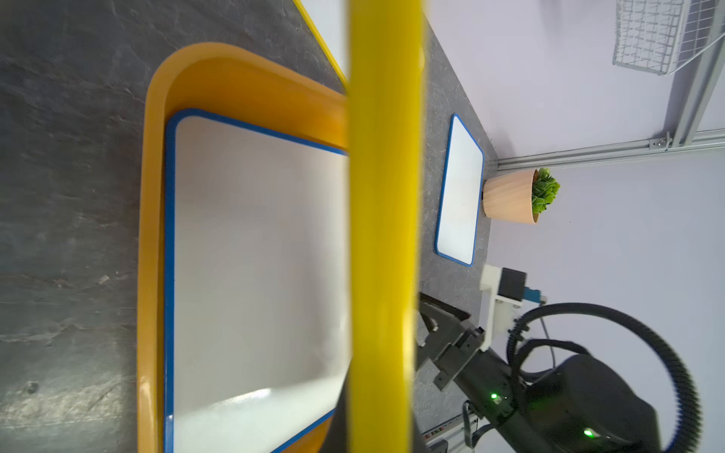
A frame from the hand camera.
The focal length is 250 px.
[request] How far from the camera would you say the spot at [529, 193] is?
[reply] approximately 61.5 cm
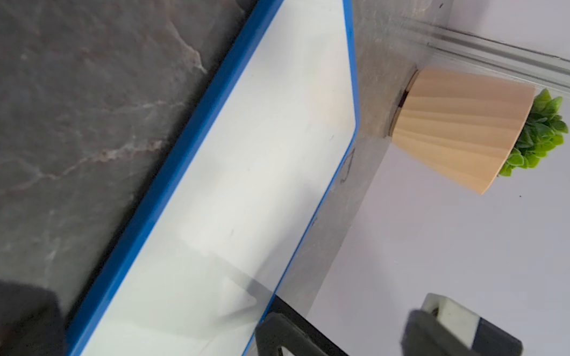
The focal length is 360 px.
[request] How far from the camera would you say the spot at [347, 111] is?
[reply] approximately 26.4 cm
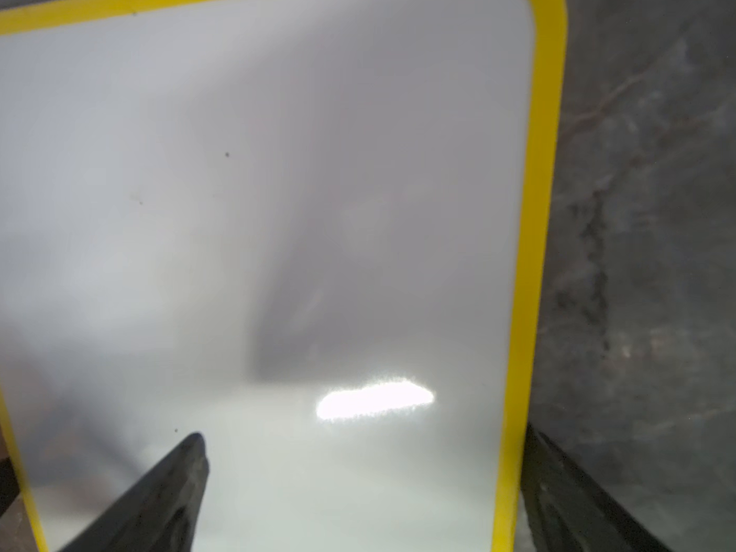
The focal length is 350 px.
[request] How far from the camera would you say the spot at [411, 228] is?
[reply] approximately 9.0 cm
